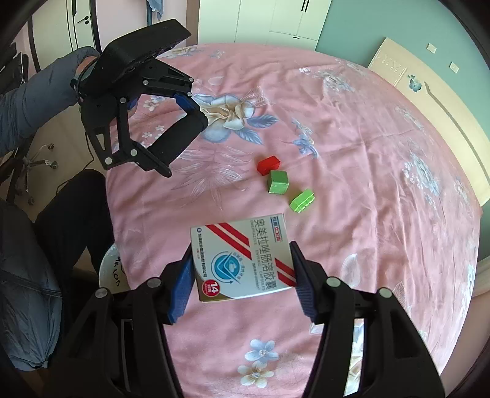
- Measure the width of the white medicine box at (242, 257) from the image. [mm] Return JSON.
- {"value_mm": 53}
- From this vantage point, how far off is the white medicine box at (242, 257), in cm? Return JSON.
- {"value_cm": 9.6}
